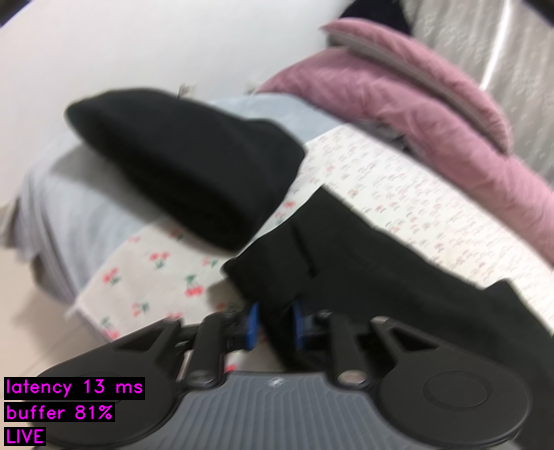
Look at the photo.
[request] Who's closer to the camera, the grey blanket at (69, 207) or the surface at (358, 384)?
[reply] The surface at (358, 384).
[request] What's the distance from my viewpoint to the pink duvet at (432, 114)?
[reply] 52.6 centimeters.
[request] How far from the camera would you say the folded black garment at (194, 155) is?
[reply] 19.3 centimeters.
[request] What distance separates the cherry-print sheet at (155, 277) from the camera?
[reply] 17.7 centimeters.
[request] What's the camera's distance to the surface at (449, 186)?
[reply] 55.7 centimeters.
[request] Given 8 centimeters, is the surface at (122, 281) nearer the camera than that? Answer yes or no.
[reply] No.
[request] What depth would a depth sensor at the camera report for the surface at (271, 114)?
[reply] 49.4 centimeters.
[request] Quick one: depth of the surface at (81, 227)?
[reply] 18.1 centimeters.
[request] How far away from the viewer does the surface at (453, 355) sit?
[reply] 6.2 centimeters.
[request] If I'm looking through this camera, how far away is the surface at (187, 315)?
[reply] 16.6 centimeters.
